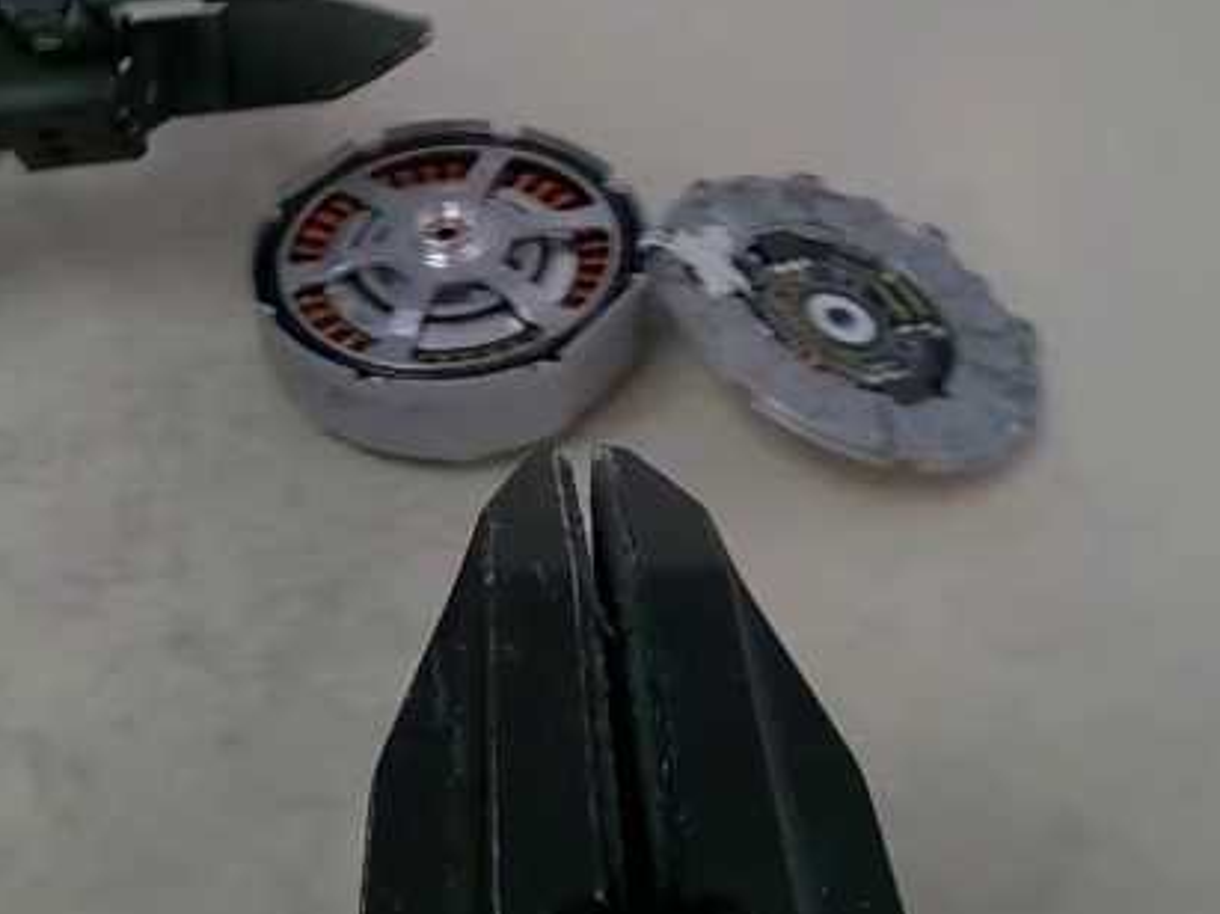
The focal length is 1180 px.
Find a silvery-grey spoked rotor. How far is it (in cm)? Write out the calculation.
Pixel: (838, 310)
Edge pixels: (658, 238), (1037, 408)
Size in the image = √((1037 - 658)² + (408 - 238)²) = 415 px
Physical size ≈ 8.2 cm
Depth = focal length × physical size / size in the image = 1180 × 8.2 / 415 = 23.3 cm
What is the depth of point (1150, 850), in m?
0.174
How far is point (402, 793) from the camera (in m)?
0.067
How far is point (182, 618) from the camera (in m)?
0.218
